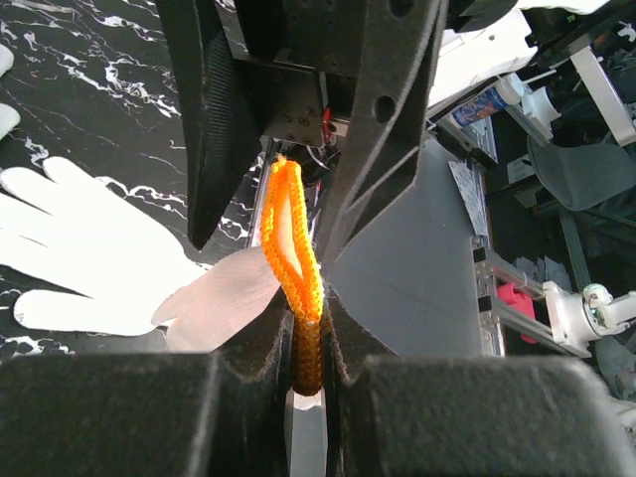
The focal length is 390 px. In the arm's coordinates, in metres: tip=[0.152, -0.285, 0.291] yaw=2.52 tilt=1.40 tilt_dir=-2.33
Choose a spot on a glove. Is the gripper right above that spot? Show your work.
Glove: pixel (74, 236)
Spot straight below the gripper: (118, 376)
Offset right in the image ≈ -0.067 m
Offset up in the image ≈ 0.119 m
Image right, in the arm's axes = (cos(yaw), sin(yaw)) = (cos(2.52), sin(2.52)) = (-0.813, 0.582)
Image up, in the arm's axes = (-sin(yaw), cos(yaw)) = (-0.582, -0.813)
Move = offset right × image right + offset up × image up = -0.067 × (-0.813, 0.582) + 0.119 × (-0.582, -0.813) = (-0.015, -0.136) m
Goal = tip + move = (0.152, -0.285) + (-0.015, -0.136) = (0.137, -0.421) m
Distance to move = √((-0.015)² + (-0.136)²) = 0.137 m
Lined up (within 0.02 m)? 0.137 ≥ 0.02, so no
